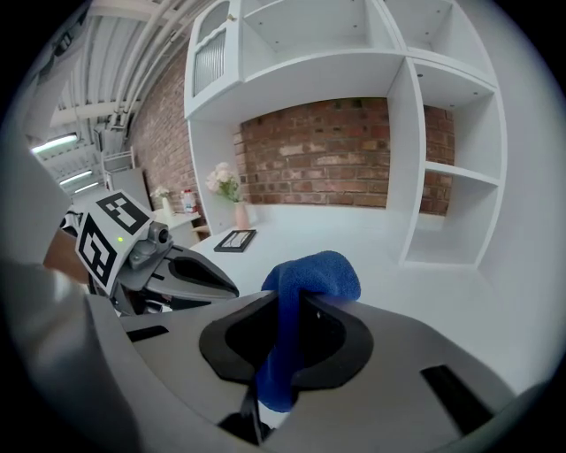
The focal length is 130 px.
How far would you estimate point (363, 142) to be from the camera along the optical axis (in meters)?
0.444

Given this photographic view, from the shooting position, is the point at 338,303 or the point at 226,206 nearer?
the point at 338,303

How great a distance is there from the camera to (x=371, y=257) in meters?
0.331

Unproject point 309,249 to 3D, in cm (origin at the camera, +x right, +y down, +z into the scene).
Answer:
(6.4, 7.2, 40.3)

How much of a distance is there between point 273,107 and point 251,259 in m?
0.576

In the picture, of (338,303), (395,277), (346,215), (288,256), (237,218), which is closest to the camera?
(338,303)

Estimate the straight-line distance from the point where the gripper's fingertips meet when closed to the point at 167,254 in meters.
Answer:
0.149

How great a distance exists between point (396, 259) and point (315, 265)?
1.100 feet

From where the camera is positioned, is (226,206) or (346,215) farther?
(226,206)

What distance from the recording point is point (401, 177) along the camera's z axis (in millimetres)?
293

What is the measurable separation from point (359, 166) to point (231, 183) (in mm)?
517

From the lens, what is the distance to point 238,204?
1.784 ft

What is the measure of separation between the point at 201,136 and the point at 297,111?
42.1 cm

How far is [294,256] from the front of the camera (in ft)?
1.239

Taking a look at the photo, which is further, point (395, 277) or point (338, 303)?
point (395, 277)

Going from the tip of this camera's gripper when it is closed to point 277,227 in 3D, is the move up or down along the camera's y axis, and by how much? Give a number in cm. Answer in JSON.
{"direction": "up", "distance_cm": 4.3}

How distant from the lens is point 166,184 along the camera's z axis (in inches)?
45.79

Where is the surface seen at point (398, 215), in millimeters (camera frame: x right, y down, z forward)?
(311, -29, 318)

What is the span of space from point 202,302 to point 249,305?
86 millimetres

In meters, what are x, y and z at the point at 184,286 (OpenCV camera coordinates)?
(-0.110, 0.064, 0.112)

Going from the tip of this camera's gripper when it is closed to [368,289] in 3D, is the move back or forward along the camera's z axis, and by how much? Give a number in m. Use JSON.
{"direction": "forward", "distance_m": 0.133}

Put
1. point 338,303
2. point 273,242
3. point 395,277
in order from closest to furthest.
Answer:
point 338,303
point 395,277
point 273,242

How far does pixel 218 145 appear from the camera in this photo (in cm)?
50.4

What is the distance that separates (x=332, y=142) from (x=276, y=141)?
264mm

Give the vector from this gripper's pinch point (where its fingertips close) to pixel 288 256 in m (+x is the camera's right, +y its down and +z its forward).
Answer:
(0.006, 0.035, 0.273)

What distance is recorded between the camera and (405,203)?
273mm

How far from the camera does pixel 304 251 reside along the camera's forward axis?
0.394m
